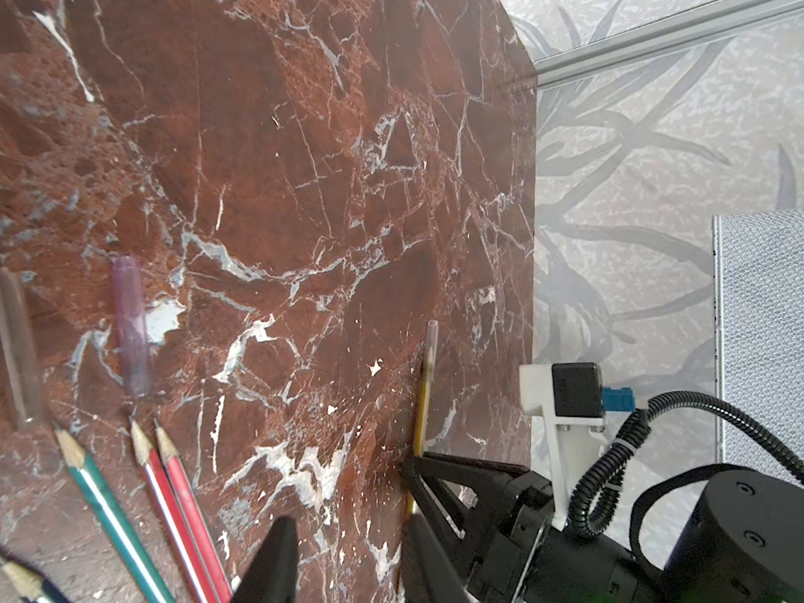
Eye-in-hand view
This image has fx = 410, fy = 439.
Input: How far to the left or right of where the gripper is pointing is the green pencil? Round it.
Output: 4 inches to the left
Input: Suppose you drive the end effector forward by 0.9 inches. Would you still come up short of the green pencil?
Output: yes
